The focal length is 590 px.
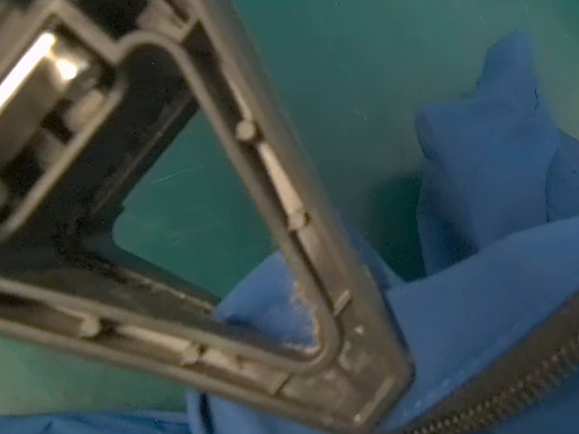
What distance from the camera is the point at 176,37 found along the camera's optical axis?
0.283ft

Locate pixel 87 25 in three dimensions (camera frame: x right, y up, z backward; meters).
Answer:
(-0.026, 0.024, -0.083)

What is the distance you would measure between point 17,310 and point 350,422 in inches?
2.20

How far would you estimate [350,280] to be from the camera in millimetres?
95

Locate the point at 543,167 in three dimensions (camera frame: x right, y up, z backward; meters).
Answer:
(0.138, 0.025, -0.305)

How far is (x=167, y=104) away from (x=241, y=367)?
0.137 feet

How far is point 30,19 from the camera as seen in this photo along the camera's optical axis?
0.083 m

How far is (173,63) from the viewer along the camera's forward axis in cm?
9.0

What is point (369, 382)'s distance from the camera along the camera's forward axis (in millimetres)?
97

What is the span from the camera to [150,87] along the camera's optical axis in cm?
9.1

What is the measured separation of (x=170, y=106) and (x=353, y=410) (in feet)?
0.181

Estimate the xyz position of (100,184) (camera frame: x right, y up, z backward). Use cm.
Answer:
(-2.9, 0.5, -9.9)

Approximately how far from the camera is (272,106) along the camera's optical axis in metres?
0.093

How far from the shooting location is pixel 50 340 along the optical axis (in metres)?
0.099

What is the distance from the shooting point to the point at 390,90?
40.6 centimetres
